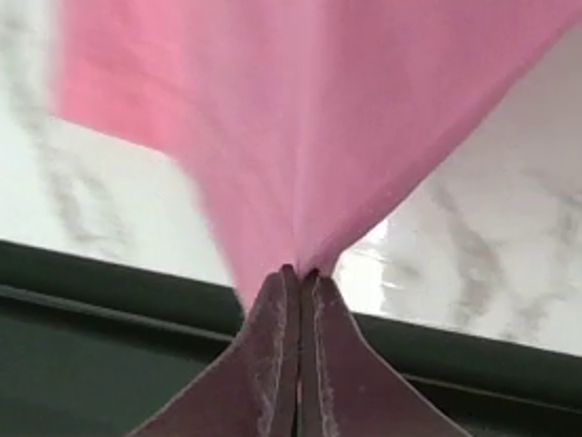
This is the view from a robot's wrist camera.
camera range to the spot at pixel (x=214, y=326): 11.4 in
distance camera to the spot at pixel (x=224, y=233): 10.8 in
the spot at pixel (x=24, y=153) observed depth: 11.8 in
